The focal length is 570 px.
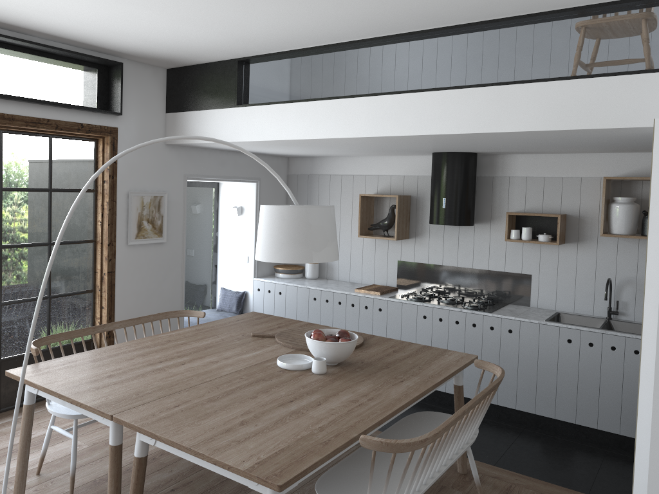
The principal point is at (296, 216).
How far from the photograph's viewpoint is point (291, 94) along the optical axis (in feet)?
14.8

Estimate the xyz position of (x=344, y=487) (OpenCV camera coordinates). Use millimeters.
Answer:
(215, 1195, 2502)

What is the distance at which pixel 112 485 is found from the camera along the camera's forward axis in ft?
8.50

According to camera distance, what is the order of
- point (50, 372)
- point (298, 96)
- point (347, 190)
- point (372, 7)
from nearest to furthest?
point (50, 372), point (372, 7), point (298, 96), point (347, 190)

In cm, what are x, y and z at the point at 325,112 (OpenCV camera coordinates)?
(22, -77, 423)

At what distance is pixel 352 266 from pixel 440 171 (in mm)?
1605

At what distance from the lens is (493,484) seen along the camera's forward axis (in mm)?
3469

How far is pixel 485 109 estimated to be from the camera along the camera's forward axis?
3537mm

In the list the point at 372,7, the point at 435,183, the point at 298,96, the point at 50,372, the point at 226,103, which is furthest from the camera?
the point at 435,183

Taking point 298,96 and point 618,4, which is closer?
point 618,4

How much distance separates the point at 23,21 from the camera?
151 inches

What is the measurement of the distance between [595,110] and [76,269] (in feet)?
13.1

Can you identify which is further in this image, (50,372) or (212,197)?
(212,197)

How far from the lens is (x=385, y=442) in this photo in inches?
86.0

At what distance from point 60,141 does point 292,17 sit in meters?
2.24

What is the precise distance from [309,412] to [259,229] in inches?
37.4

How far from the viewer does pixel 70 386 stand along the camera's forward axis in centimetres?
284

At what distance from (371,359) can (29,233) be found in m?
2.82

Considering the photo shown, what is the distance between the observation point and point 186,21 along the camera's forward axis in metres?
3.73

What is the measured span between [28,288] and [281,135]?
7.60ft

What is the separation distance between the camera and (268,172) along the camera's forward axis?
6.54 m

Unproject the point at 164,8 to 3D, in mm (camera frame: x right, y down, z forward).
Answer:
(-812, -1271, 3476)

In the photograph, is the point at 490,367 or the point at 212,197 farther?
the point at 212,197
